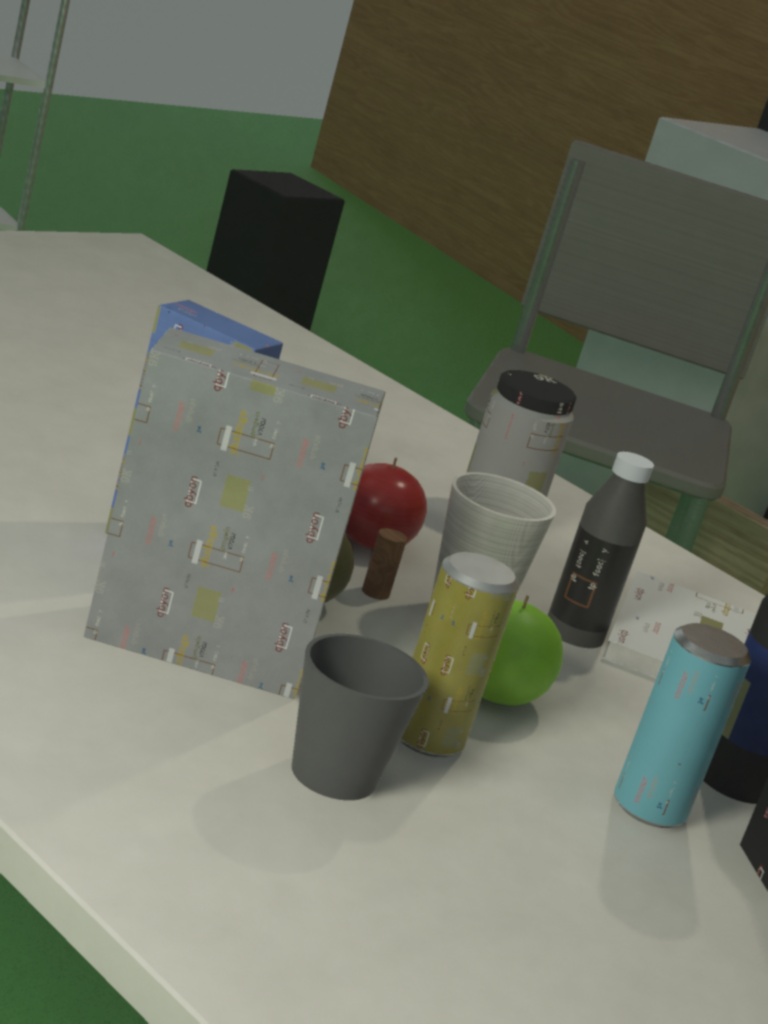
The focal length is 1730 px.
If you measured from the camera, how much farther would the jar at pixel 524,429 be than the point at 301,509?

38.5cm

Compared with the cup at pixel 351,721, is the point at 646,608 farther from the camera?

yes

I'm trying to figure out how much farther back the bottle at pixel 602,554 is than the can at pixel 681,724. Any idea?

23.4cm

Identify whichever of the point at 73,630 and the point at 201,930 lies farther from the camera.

the point at 73,630

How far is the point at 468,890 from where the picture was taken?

103.6cm

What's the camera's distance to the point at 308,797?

108.2cm

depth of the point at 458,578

112.3cm

